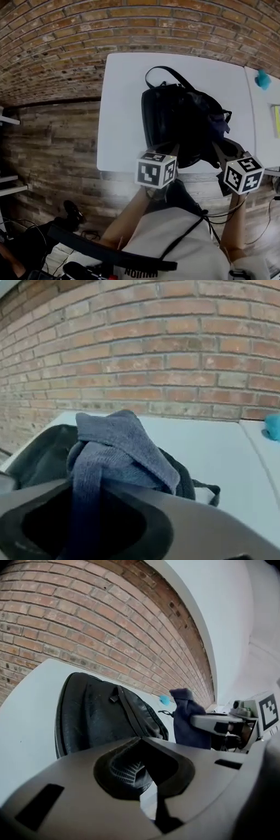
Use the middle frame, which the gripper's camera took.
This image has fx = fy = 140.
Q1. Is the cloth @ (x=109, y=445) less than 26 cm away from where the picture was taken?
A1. Yes.

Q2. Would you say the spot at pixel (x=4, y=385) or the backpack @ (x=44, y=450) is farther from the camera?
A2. spot at pixel (x=4, y=385)

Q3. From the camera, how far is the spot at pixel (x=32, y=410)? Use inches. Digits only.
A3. 27.5

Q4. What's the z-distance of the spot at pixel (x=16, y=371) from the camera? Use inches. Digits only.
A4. 22.1

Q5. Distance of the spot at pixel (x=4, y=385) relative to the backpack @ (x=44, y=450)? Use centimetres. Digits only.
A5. 88.9

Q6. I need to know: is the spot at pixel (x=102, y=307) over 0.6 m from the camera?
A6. No.

